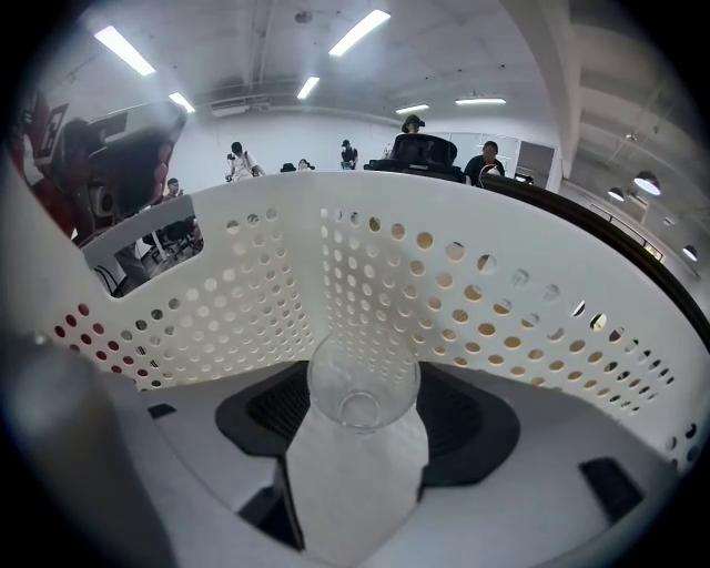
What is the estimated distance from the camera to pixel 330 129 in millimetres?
4473

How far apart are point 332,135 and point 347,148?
0.98 metres

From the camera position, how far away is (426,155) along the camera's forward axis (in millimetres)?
729

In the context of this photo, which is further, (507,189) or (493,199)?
(507,189)

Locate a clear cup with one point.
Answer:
(362, 388)

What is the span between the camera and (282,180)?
0.369 feet

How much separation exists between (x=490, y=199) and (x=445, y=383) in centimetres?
9.7

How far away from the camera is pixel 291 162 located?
4801 mm

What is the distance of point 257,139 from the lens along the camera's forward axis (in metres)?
3.94

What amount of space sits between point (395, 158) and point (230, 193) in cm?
98.6

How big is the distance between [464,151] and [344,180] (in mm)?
5989

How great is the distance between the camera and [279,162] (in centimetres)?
465.9

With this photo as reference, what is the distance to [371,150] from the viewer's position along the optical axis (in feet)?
17.11

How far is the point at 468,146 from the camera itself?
11.465 feet

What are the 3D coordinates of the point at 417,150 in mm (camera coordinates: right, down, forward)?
(298, -704, 725)

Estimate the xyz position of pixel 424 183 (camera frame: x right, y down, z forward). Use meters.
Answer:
(0.033, -0.052, 0.076)
